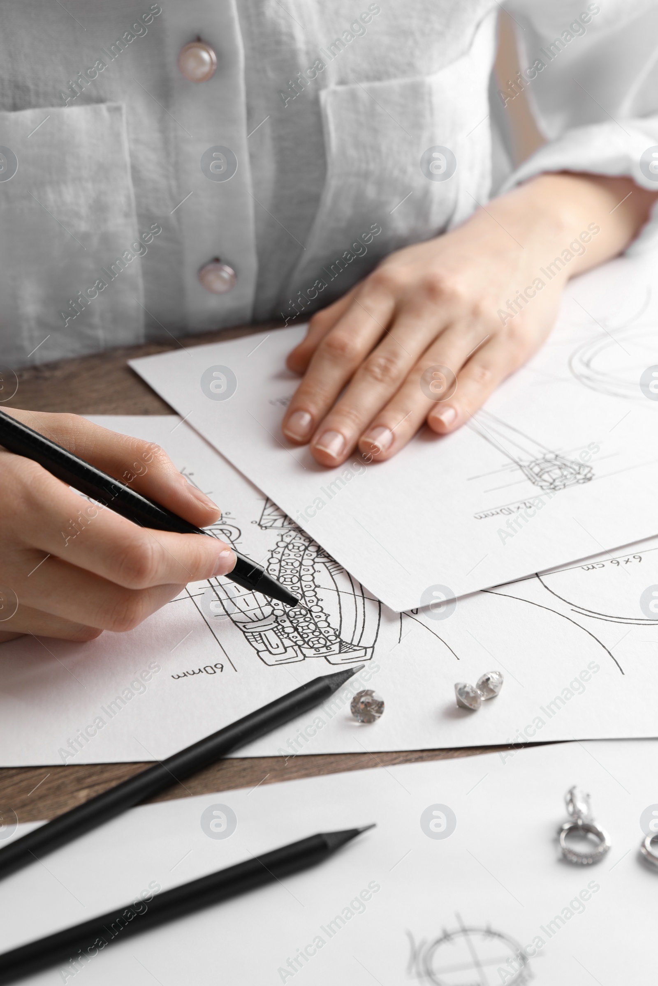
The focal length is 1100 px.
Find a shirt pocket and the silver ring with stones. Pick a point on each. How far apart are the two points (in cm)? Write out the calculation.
Shirt pocket: at (397, 168), depth ≈ 52.4 cm
Silver ring with stones: at (582, 827), depth ≈ 29.4 cm
Offset across the image ≈ 24.7 cm
Depth offset = 52.4 - 29.4 = 23.0 cm
Straight-line distance = sqrt(offset across the image^2 + depth offset^2) = sqrt(24.7^2 + 23.0^2) = 33.8 cm
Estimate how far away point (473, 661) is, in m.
0.338
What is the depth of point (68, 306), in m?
0.489
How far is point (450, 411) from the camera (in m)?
0.446
